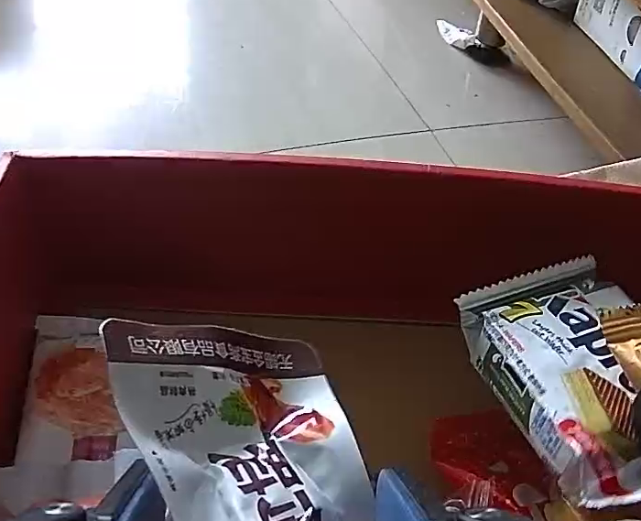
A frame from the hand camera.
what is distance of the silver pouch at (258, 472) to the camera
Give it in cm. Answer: 14.6
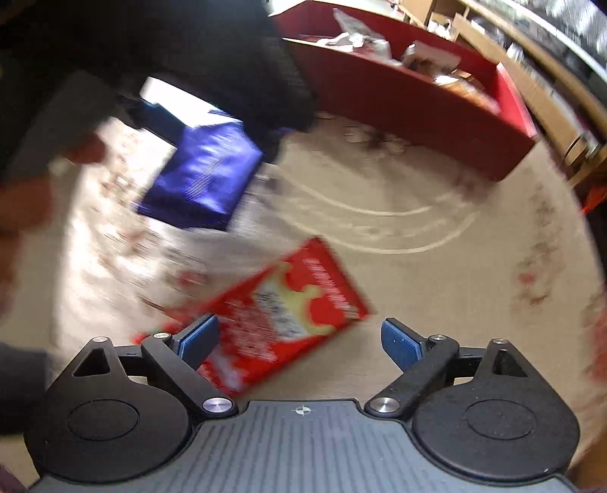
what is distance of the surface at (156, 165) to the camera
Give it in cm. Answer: 19.5
